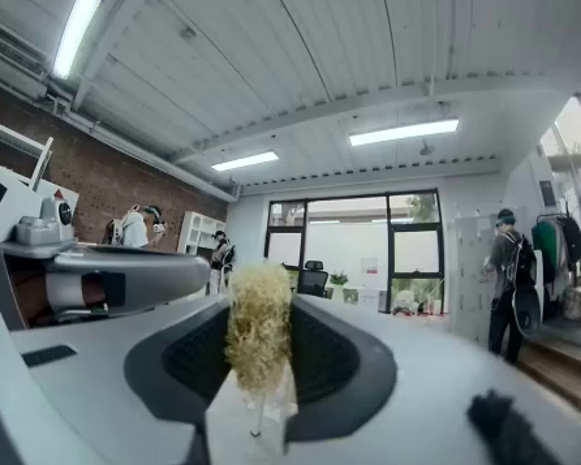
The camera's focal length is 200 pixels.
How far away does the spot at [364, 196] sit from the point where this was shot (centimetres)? Estimated at 391.3 cm.
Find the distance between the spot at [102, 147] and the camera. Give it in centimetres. It's 211.2 cm away.
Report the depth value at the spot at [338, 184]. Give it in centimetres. Looks like 373.6 cm.
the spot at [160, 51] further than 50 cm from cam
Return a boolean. True
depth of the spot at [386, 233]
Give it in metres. Approximately 3.619 m.
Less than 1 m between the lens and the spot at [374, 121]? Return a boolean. False
